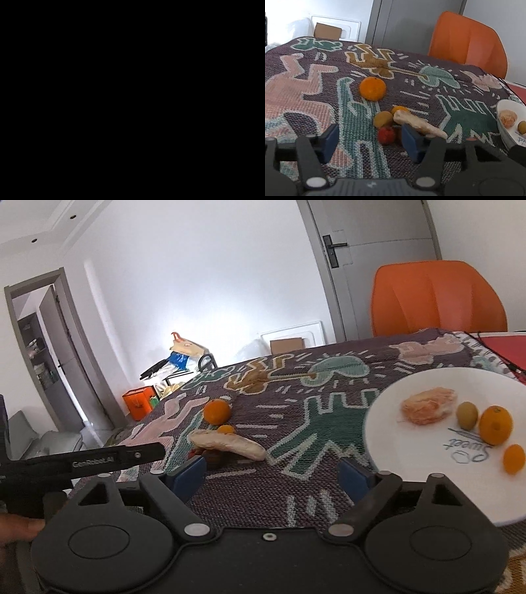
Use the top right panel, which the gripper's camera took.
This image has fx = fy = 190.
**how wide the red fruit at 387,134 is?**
23 millimetres.

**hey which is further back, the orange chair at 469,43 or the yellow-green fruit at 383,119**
The orange chair.

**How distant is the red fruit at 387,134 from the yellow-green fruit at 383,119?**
26 millimetres.

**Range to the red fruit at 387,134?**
224 millimetres.

